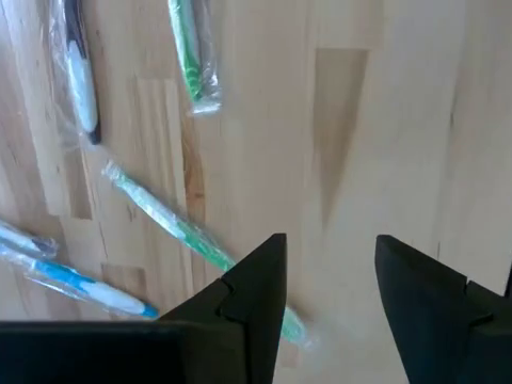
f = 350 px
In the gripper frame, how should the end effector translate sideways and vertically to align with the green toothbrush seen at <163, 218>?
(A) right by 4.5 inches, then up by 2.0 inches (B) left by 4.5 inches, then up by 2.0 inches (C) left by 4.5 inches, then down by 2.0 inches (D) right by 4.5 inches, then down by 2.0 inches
C
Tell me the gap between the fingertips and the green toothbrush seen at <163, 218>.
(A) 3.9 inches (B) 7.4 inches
B
